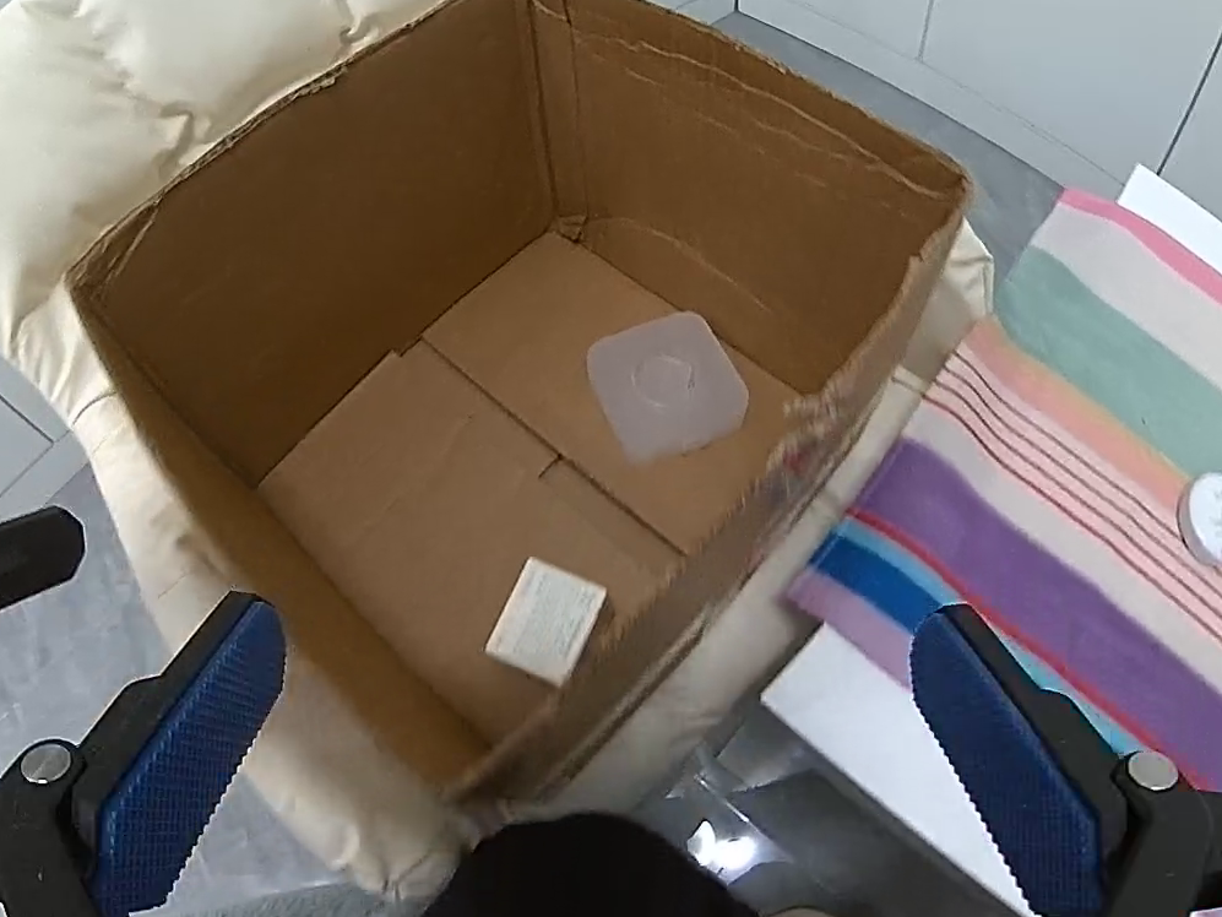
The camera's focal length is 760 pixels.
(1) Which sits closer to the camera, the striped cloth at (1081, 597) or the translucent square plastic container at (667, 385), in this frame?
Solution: striped cloth
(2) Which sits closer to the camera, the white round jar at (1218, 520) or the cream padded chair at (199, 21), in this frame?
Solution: white round jar
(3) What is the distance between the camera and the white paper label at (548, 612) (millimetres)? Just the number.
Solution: 345
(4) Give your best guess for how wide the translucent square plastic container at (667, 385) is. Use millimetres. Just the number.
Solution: 82
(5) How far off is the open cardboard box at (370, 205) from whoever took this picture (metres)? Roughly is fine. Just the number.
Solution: 0.40
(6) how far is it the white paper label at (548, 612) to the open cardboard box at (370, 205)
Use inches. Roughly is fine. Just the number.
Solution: 9
